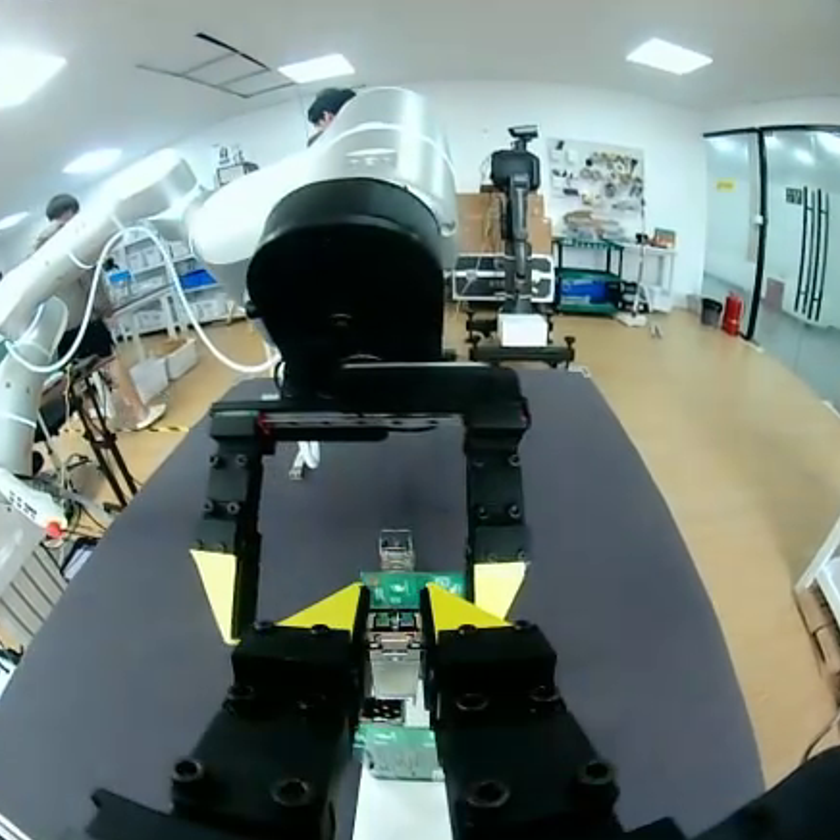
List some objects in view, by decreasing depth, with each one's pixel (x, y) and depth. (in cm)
blue storage bin: [588, 289], 329.0 cm
black trash can: [711, 309], 312.1 cm
white plastic bin: [183, 359], 306.2 cm
red fire extinguisher: [733, 305], 292.7 cm
white plastic bin: [149, 374], 269.4 cm

